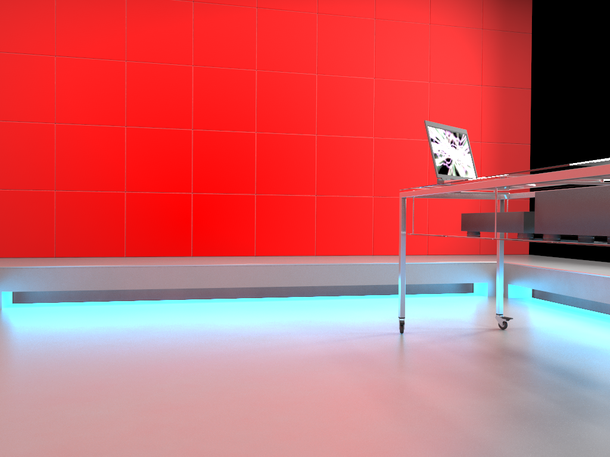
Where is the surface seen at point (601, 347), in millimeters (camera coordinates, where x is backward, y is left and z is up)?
(-2263, -1272, -512)

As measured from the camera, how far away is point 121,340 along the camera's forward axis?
7.64 ft

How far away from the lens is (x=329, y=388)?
168 cm

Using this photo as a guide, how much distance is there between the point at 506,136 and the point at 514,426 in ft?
12.6

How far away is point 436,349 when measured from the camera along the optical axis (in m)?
2.21

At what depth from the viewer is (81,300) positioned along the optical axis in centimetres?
342

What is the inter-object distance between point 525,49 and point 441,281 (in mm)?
2454

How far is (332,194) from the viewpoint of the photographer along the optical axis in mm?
4391

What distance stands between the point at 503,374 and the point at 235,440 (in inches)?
40.9

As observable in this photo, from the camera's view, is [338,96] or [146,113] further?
[338,96]

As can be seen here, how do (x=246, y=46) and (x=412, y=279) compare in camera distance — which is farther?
(x=246, y=46)

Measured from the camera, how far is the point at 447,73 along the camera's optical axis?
4.60m

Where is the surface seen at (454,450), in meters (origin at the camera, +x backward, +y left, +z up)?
(-1.23, -0.35, -0.52)

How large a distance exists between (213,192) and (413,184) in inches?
67.0

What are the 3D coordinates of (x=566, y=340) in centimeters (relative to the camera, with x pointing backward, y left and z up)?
(-240, -119, -51)

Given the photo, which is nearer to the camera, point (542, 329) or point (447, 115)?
point (542, 329)

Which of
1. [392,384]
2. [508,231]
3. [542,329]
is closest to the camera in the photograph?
[392,384]

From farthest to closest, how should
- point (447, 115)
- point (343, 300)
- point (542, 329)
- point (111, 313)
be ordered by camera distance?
point (447, 115), point (343, 300), point (111, 313), point (542, 329)

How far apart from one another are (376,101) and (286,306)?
2.07 meters

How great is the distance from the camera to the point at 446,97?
4.60m

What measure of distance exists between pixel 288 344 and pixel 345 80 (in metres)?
2.78

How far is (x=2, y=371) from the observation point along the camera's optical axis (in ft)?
6.04

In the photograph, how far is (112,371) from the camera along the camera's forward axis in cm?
186
